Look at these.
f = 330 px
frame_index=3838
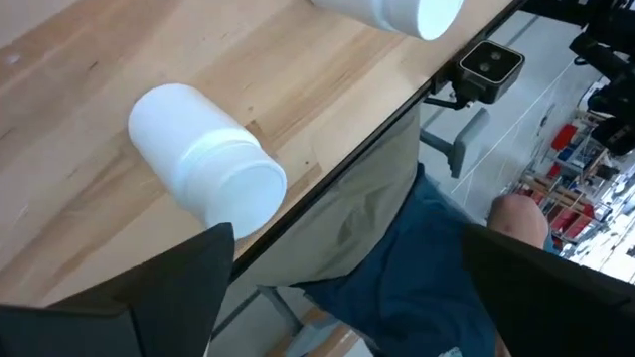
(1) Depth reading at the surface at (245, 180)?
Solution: 122 mm
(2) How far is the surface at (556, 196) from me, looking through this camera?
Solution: 3492 mm
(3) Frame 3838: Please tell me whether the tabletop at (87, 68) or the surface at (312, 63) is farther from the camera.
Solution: The surface at (312, 63)
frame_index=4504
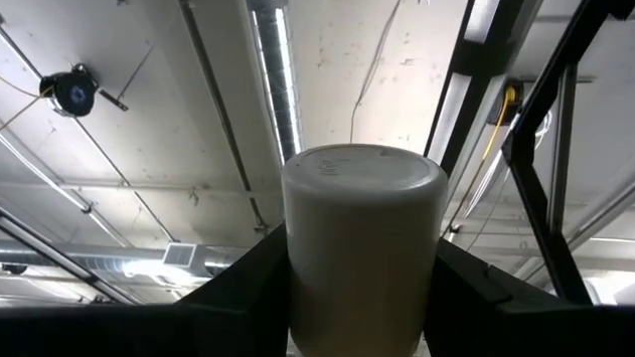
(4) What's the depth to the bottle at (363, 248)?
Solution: 69 mm
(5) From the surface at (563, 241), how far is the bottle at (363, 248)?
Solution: 671 mm
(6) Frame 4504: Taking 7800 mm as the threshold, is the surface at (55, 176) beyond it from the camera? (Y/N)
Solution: N
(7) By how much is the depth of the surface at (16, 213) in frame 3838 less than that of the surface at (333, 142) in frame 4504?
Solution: 2406 mm
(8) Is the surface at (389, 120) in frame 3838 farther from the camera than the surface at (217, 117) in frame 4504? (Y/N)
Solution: N
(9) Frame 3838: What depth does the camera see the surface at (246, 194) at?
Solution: 126 mm
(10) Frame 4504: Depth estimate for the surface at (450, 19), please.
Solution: 1800 mm
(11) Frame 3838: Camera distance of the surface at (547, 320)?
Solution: 71 mm
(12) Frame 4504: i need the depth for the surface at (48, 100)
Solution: 2040 mm
